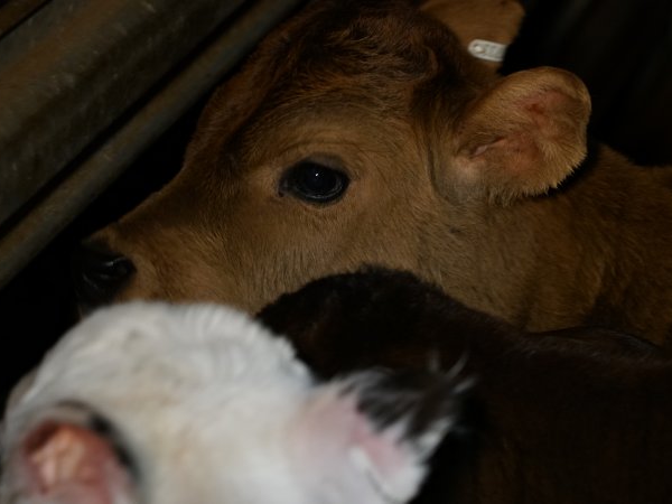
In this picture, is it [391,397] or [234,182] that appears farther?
[234,182]

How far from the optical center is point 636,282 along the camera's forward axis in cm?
296

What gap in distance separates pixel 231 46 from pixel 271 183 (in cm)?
38

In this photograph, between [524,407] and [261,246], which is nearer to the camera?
[524,407]

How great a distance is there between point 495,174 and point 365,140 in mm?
308

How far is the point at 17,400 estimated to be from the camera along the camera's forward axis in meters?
1.70

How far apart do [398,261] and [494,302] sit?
0.89ft

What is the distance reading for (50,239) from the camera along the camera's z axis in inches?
88.1

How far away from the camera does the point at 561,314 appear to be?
2917mm

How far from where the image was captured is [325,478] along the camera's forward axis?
4.61ft

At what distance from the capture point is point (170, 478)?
1.40 metres

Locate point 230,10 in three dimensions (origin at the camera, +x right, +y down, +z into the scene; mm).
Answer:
(-227, -518, 2557)

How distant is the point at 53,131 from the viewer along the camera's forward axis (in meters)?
1.97

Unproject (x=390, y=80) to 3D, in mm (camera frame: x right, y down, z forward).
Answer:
(126, -399, 2769)

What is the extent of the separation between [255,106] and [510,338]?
96 cm

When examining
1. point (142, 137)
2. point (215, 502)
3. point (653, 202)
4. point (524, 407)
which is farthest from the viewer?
point (653, 202)

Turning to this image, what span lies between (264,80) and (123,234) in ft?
1.64

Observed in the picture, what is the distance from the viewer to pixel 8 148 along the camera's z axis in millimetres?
1835

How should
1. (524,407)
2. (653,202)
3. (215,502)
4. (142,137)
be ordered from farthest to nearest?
(653,202)
(142,137)
(524,407)
(215,502)

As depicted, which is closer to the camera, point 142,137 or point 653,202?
point 142,137

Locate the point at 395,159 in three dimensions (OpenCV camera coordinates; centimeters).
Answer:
(14, -21, 277)

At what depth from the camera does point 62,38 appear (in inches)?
81.3

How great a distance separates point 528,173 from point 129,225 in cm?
92
